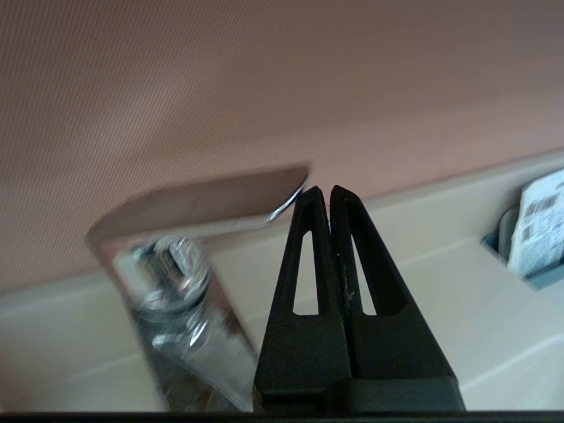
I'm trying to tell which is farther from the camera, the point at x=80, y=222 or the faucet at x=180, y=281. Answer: For the point at x=80, y=222 versus the faucet at x=180, y=281, the deeper object is the point at x=80, y=222.
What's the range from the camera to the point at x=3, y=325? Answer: The point at x=3, y=325 sits 237 mm from the camera.
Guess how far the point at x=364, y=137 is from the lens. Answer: Judging by eye, the point at x=364, y=137 is 283 mm from the camera.
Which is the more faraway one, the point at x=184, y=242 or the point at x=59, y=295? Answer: Of the two, the point at x=184, y=242 and the point at x=59, y=295, the farther is the point at x=59, y=295.
